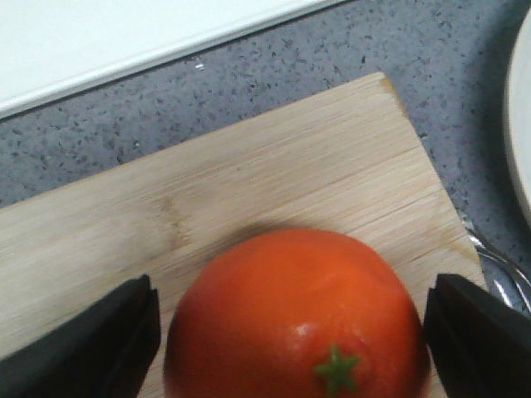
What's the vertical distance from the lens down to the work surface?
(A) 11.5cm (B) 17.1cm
(B) 17.1cm
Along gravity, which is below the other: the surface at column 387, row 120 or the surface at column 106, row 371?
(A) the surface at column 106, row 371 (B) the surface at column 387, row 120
(B) the surface at column 387, row 120
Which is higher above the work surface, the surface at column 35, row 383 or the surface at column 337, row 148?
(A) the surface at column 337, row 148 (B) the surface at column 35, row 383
(B) the surface at column 35, row 383
